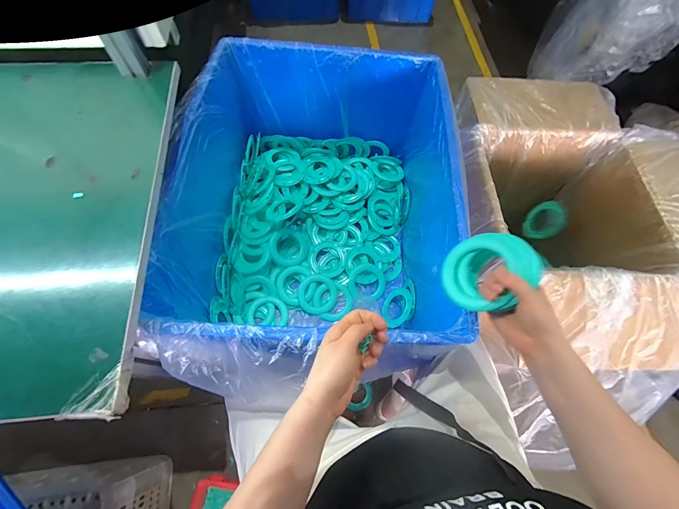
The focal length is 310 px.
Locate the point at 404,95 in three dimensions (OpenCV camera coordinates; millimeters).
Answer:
(180, -442, 863)

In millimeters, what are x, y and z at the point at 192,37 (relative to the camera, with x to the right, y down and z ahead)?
(-659, -968, 1392)

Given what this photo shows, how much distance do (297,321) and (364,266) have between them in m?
0.24

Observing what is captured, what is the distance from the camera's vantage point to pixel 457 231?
550 millimetres

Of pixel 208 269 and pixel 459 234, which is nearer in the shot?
pixel 459 234

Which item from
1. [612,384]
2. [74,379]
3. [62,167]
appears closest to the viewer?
[74,379]

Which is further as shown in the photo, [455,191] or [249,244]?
[249,244]

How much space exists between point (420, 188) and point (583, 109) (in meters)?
0.42

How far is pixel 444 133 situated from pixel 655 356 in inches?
22.80

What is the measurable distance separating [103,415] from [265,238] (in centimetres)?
55.9

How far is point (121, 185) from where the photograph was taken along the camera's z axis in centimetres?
48.4

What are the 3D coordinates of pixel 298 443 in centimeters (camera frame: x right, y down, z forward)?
(-3.9, 18.0, 29.6)

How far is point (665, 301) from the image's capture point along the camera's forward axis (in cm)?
58.2

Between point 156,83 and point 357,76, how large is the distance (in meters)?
0.47

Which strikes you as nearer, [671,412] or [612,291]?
[612,291]

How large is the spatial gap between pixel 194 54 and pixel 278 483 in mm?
1682

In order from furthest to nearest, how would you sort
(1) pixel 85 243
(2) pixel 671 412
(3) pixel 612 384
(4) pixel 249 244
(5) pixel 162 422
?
(2) pixel 671 412 → (5) pixel 162 422 → (4) pixel 249 244 → (3) pixel 612 384 → (1) pixel 85 243

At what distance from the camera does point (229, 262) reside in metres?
0.83

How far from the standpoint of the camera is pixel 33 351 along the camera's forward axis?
378 millimetres

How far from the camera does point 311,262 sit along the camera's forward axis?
87.7 cm

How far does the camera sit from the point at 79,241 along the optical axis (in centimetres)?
44.6

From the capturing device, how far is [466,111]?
77.3 cm

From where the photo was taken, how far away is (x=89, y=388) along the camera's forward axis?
36.8 cm
